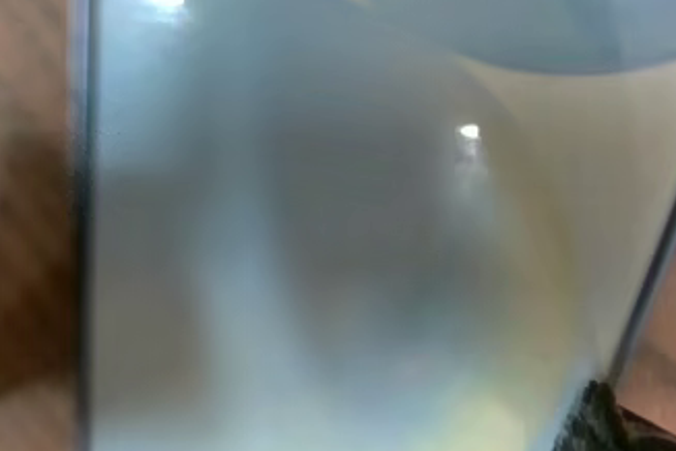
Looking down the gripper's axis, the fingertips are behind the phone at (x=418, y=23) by 6 millimeters.
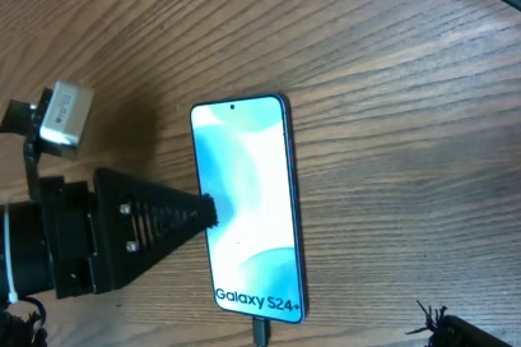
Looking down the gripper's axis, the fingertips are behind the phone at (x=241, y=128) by 197 millimeters.
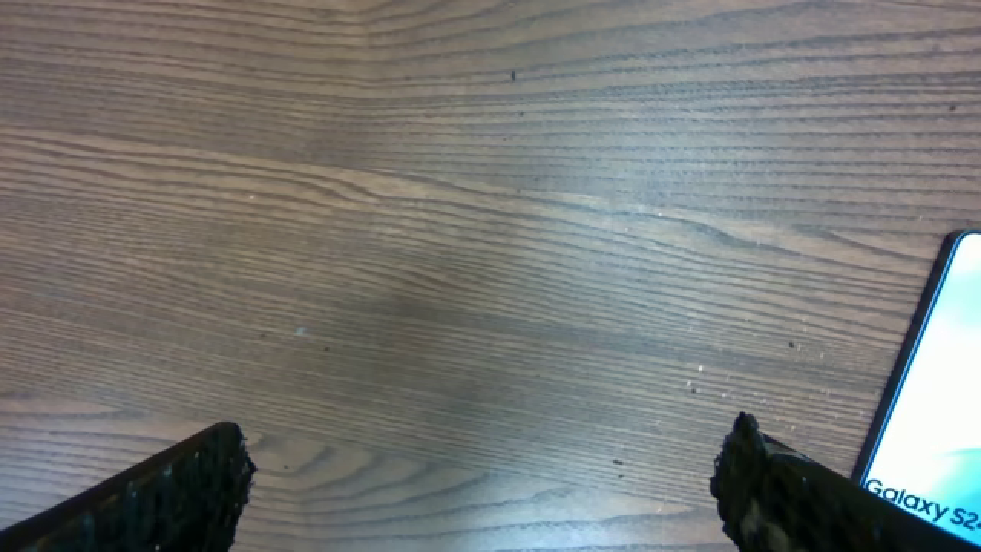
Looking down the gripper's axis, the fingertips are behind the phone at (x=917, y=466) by 121 millimeters.
